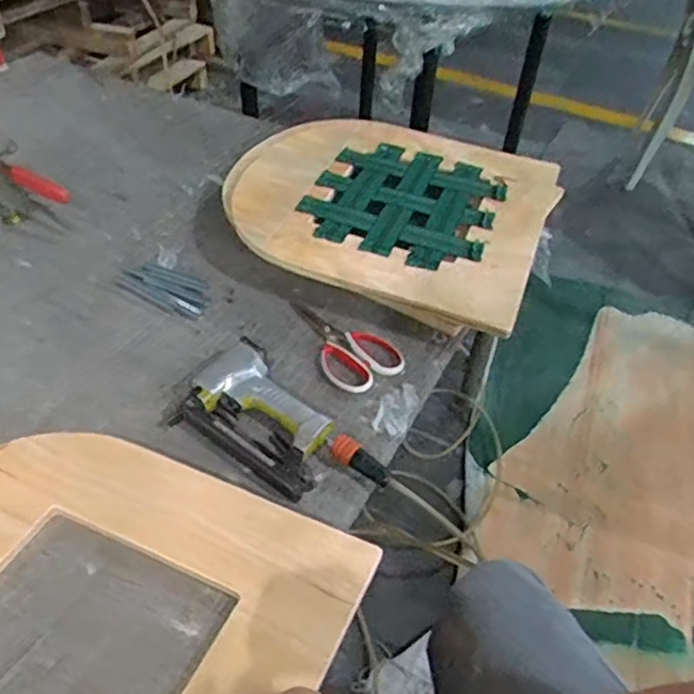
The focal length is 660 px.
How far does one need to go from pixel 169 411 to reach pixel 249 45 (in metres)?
1.16

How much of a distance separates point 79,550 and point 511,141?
8.224 feet

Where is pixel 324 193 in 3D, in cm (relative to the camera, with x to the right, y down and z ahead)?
(-3.5, -23.5, 101.0)

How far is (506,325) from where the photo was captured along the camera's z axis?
0.83 m

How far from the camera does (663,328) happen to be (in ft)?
5.41

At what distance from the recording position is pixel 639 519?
1.28 m

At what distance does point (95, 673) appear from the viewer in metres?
0.57

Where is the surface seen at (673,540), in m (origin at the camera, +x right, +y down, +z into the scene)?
(0.615, 0.366, 1.242)

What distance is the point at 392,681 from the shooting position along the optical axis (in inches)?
41.46

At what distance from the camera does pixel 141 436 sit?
0.75 m

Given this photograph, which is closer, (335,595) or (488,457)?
(335,595)

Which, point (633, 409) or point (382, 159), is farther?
point (633, 409)

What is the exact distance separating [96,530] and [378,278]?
45.3cm

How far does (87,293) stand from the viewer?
2.986ft

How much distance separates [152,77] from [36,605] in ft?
7.01

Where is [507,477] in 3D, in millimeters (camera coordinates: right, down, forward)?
(329, 268, 1348)

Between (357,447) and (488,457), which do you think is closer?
(357,447)

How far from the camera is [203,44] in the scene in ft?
8.34

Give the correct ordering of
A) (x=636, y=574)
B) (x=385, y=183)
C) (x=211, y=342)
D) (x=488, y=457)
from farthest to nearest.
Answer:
(x=488, y=457) > (x=636, y=574) > (x=385, y=183) > (x=211, y=342)

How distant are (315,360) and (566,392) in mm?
847

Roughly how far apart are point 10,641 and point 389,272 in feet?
1.92

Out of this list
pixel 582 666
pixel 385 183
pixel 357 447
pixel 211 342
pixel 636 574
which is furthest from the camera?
pixel 636 574

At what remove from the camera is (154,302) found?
2.974ft
